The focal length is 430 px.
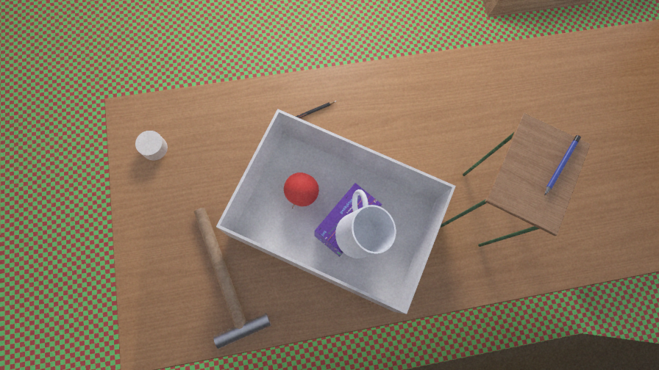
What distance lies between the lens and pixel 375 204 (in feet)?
2.826

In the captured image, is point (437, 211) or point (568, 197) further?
point (437, 211)

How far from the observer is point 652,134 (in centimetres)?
101.4

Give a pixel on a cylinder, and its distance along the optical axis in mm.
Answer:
(151, 145), 921 mm

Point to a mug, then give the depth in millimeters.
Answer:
(366, 230), 841 millimeters

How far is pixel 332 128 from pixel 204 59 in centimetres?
116.8

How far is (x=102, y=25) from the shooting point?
6.368 ft

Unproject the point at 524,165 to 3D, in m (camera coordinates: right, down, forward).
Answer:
(0.301, -0.030, 0.668)

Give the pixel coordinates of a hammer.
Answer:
[227, 289]

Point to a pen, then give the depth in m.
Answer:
(563, 164), 0.663 m

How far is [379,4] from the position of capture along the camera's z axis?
2.026 m

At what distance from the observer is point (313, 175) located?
953 mm

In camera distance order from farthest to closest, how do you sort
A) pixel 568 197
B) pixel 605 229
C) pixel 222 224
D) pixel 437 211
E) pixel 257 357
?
pixel 257 357
pixel 605 229
pixel 437 211
pixel 222 224
pixel 568 197

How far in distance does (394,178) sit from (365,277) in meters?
0.219

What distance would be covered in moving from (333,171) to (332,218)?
5.64 inches

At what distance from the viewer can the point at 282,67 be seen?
75.77 inches

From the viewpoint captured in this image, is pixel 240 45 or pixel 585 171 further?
pixel 240 45

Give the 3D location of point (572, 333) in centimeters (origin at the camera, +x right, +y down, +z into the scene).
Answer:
(94.4, 57.8, 168.6)

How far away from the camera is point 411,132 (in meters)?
0.991

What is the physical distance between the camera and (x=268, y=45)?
1949 mm

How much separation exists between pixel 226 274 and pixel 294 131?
32.9 cm
